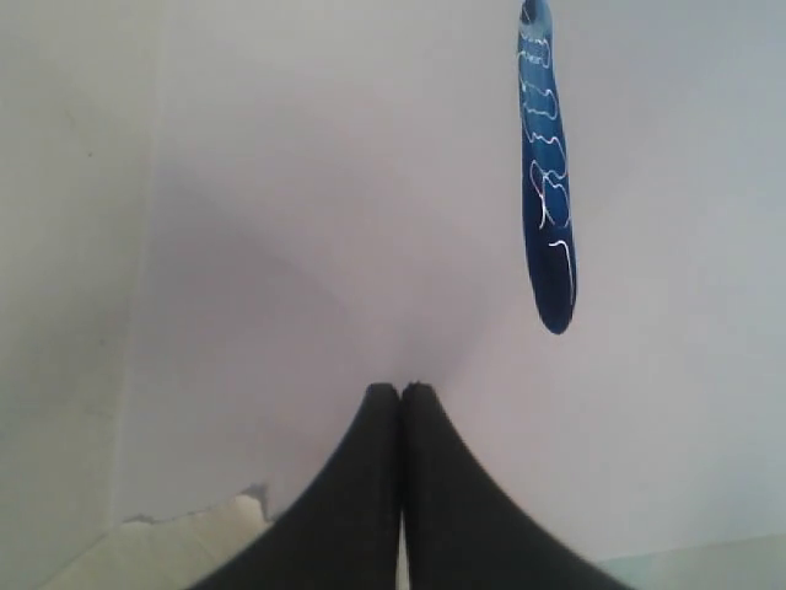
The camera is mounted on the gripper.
Prompt: distance left right from fingers to the paper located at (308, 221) in inches?
Response: Probably 0.8 inches left.

Prompt: distance left right from fingers to the stroke in inches?
Response: Probably 1.7 inches right.

Prompt: Tell me the along-axis distance from the gripper's tips to the paper. Answer in inches.
Response: About 1.4 inches, forward only.

Prompt: How far to go forward till I'm level with the stroke in inches?
Response: About 2.9 inches along the axis.

Prompt: How far is the paper displaced vertically from the end effector's aim, in the end effector frame in inches?
Response: Moving 1.3 inches up aligns it.

